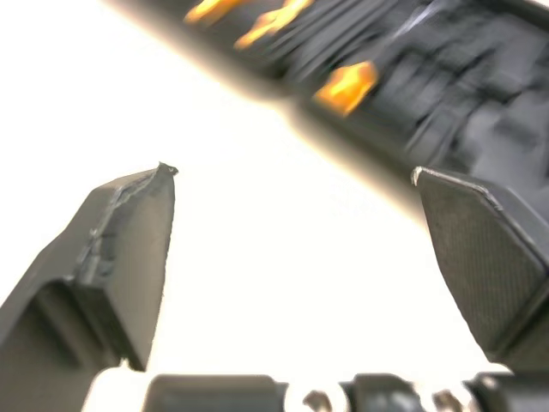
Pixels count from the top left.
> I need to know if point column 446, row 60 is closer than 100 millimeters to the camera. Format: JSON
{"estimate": false}
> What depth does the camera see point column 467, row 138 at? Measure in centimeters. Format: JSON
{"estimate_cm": 19.0}
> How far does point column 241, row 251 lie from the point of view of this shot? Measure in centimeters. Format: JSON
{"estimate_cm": 14.1}
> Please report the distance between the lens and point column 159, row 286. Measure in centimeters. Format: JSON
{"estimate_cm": 7.7}
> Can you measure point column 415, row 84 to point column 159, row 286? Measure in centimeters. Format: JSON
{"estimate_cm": 19.9}
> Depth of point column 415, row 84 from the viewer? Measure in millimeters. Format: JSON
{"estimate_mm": 209}
